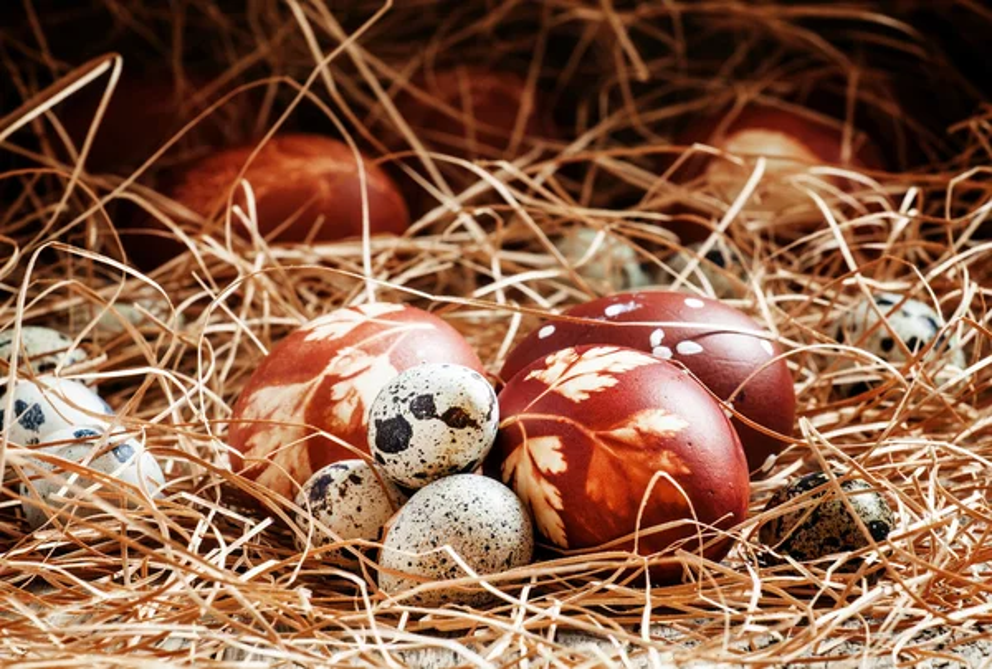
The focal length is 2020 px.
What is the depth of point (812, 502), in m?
0.37
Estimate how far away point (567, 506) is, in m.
0.36
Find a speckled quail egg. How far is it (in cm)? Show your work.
Position in the image: (460, 531)
Endpoints: (379, 575), (523, 506)
Apparent size = sqrt((523 - 379)^2 + (575 - 506)^2) = 160 px
True size: about 2.8 cm
Distance = focal length * true size / apparent size = 2020 * 2.8 / 160 = 35.4 cm
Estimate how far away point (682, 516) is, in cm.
35.8
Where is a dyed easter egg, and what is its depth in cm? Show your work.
Position in the image: (331, 389)
Endpoints: (235, 461), (434, 316)
Apparent size = sqrt((434 - 235)^2 + (461 - 316)^2) = 246 px
True size: about 4.8 cm
Distance = focal length * true size / apparent size = 2020 * 4.8 / 246 = 39.4 cm
